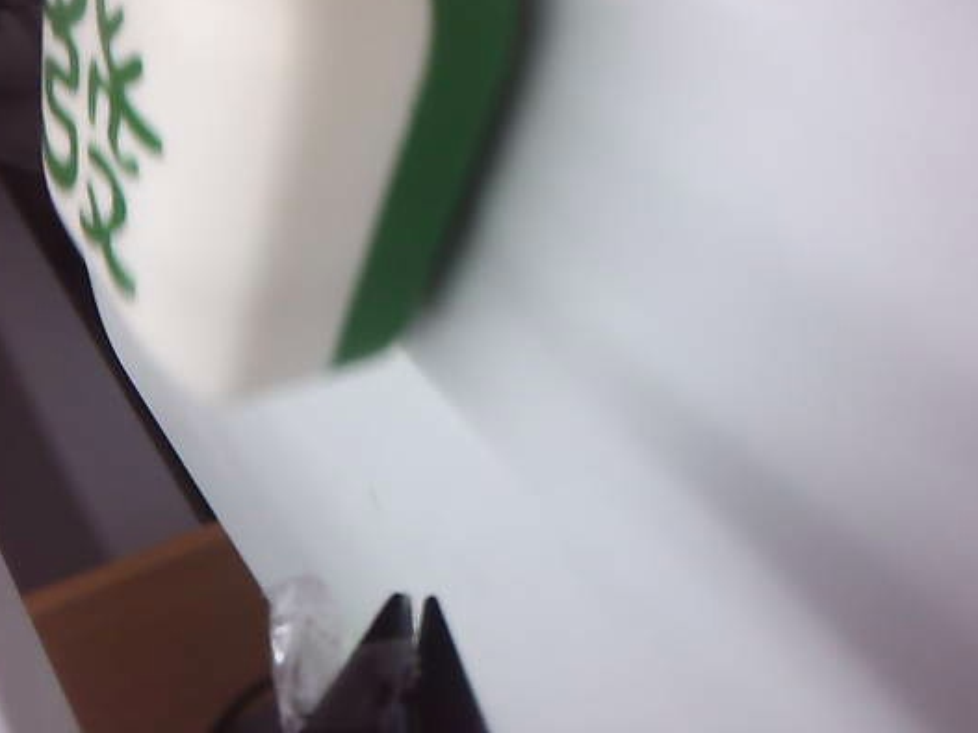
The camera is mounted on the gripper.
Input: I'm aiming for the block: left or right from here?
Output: left
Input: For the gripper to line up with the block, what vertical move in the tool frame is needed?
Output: up: 4 cm
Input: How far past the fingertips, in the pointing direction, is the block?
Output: 5 cm
